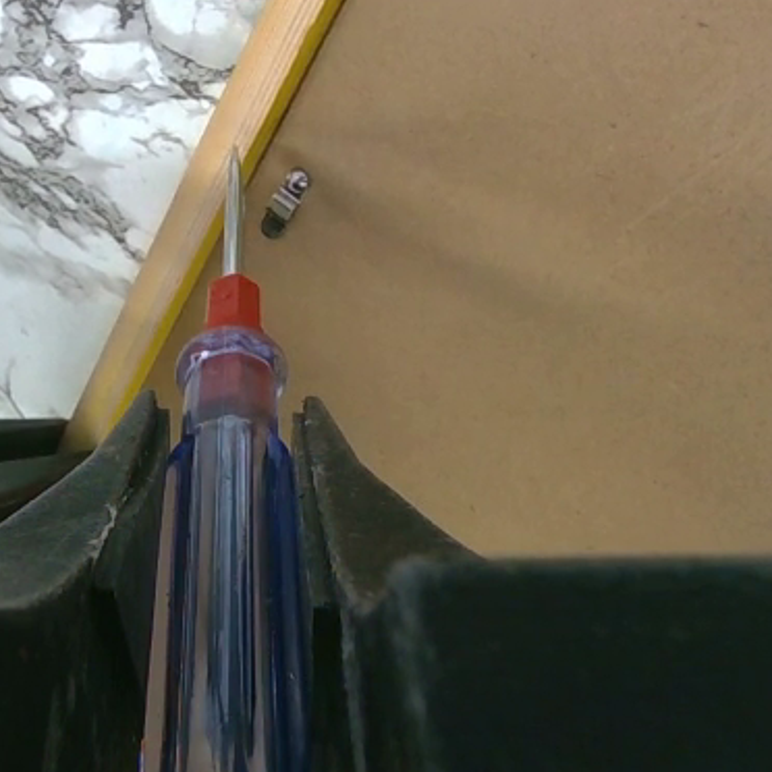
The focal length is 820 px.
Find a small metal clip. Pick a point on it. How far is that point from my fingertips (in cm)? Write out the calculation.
Where the fingertips would meet: pixel (248, 413), depth ≈ 14.9 cm
Small metal clip: pixel (285, 202), depth ≈ 23.4 cm
Forward = object depth - fingertip depth = 23.4 - 14.9 = 8.5 cm
Right of the fingertips ≈ 0.7 cm
Down from the fingertips ≈ -5.0 cm
Total distance = sqrt(forward^2 + right^2 + down^2) = sqrt(8.5^2 + 0.7^2 + (-5.0)^2) = 9.9 cm
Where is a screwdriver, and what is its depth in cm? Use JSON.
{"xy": [229, 644], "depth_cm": 9.8}
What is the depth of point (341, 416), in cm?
24.9
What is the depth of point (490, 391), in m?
0.223
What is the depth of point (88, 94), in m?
0.271
